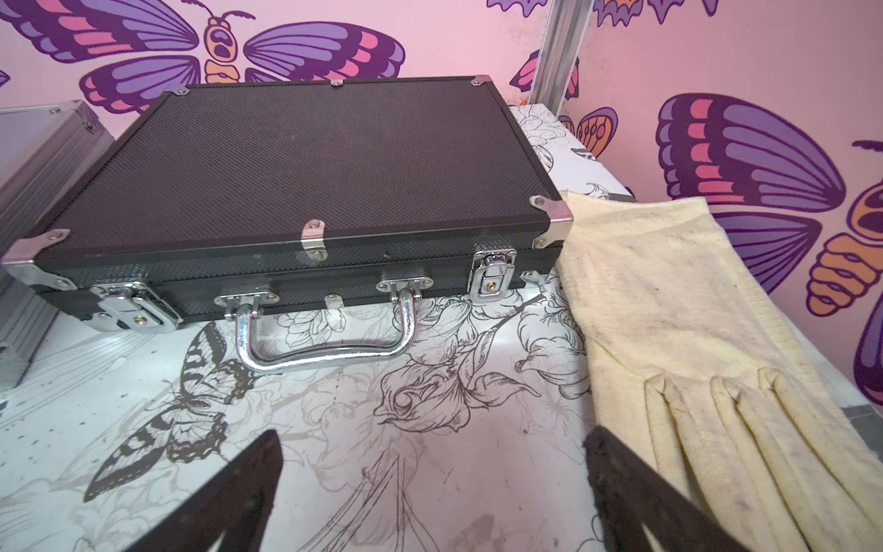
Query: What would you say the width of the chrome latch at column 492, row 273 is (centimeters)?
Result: 2.7 cm
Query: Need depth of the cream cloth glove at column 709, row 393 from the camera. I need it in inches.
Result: 6.3 in
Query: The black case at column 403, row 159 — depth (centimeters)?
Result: 21.4 cm
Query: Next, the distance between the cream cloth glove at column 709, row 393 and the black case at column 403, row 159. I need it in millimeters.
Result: 216 mm
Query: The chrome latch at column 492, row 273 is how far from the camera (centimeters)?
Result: 19.0 cm
